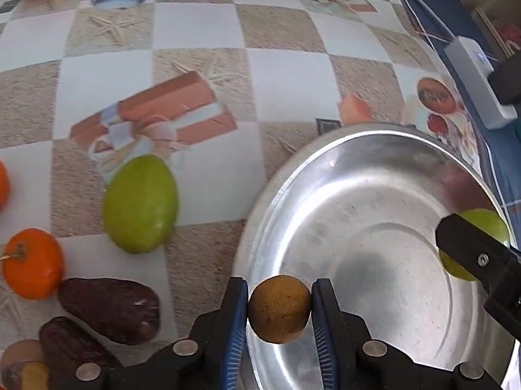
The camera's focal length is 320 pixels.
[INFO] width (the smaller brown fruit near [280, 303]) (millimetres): 21
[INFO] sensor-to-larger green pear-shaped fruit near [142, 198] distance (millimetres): 136
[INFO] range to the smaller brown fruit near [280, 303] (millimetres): 105
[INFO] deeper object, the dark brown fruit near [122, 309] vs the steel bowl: steel bowl
